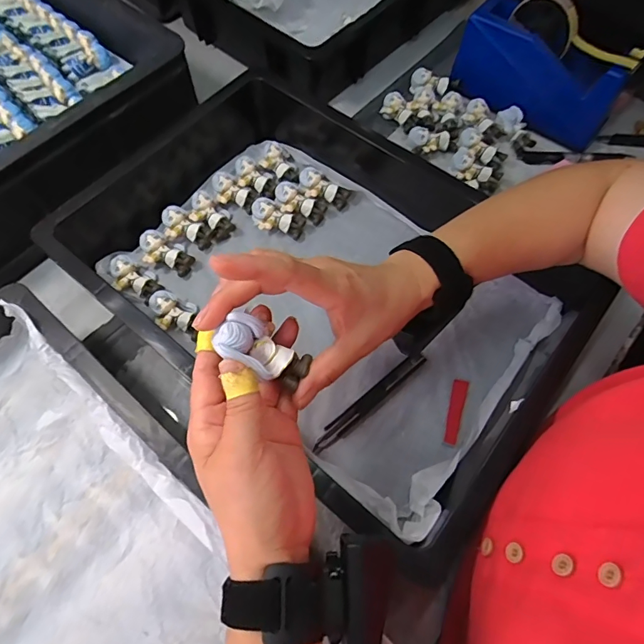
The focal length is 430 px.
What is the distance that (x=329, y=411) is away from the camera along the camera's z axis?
0.42m

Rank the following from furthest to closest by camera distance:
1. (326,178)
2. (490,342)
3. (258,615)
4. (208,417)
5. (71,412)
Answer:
(326,178), (490,342), (71,412), (208,417), (258,615)

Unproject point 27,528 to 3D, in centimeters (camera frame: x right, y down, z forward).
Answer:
(-23.5, 16.5, 34.6)

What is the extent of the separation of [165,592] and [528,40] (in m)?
0.62

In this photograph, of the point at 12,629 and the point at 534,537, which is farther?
the point at 12,629

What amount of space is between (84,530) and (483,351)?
386 millimetres

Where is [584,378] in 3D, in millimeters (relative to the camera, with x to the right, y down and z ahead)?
(264, 56, 437)

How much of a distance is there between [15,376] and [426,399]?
381mm

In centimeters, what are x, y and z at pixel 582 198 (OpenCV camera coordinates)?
(19.0, -9.0, 31.6)

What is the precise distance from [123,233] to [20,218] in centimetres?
10.8

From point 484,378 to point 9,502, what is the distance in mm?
428

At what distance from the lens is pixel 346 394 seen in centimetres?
42.3

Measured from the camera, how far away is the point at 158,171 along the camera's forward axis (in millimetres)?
523

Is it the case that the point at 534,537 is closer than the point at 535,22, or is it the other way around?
the point at 534,537

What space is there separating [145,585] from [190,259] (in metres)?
0.31

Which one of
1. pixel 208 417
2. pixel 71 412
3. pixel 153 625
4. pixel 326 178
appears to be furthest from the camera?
pixel 326 178

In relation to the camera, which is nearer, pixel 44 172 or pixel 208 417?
pixel 208 417

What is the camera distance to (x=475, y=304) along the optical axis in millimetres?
453

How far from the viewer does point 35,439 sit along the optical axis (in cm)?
37.1

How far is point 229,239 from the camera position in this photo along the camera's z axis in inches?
19.89

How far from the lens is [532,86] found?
0.49 metres

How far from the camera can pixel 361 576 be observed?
276 millimetres

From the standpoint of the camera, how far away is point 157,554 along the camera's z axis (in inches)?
13.13
